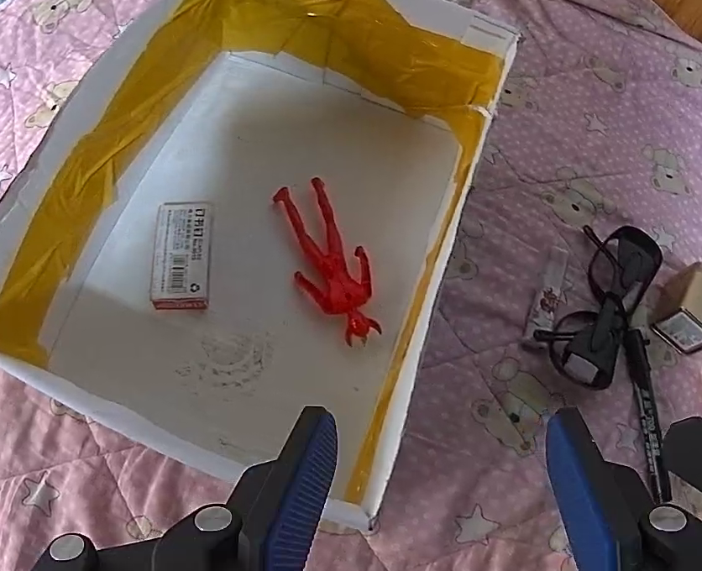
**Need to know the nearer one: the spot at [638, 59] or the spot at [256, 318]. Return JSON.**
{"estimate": "spot at [256, 318]"}

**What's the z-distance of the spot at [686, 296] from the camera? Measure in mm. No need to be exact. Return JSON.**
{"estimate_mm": 319}

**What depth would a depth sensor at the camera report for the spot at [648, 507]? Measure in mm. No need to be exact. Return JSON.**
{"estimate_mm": 73}

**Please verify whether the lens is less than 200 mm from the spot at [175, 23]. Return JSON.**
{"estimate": false}

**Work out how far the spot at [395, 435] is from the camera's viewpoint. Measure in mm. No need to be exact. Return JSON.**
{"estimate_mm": 192}

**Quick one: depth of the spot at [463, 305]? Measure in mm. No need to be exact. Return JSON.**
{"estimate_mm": 346}

